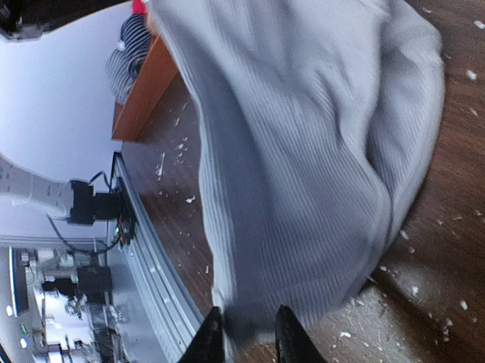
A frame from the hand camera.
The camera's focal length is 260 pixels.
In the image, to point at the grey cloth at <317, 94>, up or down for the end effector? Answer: Up
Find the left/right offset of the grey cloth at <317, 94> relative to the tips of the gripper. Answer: 3.4 cm right
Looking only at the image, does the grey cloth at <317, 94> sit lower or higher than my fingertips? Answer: Higher
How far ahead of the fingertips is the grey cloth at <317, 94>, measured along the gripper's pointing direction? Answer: 6.4 cm
